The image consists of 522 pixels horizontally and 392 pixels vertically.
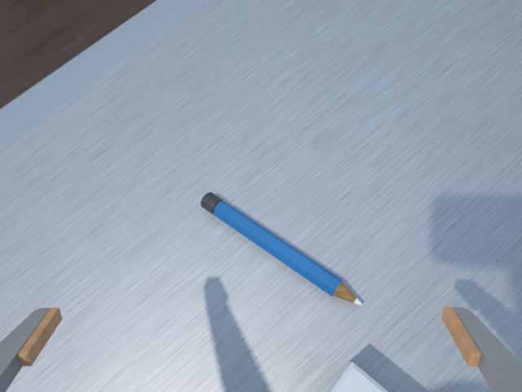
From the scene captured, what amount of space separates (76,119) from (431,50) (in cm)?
20.8

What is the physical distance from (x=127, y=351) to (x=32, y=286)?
2.45 inches

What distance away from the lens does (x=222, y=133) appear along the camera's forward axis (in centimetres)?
22.6

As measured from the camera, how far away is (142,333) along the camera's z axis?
0.623ft

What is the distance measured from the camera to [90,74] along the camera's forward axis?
0.259 m

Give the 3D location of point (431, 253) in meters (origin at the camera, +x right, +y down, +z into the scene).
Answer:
(0.078, 0.026, 0.186)

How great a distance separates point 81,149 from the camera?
0.770ft

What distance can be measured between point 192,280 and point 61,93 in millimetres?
151

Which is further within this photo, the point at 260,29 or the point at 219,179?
the point at 260,29

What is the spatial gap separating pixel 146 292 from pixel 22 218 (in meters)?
0.085

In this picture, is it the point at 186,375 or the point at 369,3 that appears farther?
the point at 369,3

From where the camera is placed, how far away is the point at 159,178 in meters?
0.220

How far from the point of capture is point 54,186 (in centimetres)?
22.8

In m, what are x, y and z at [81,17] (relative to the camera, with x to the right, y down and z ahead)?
(-0.645, -0.639, 1.471)

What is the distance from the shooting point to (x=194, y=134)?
228mm

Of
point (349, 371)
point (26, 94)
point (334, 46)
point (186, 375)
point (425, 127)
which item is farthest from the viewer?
point (26, 94)

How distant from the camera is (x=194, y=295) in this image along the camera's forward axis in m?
0.193
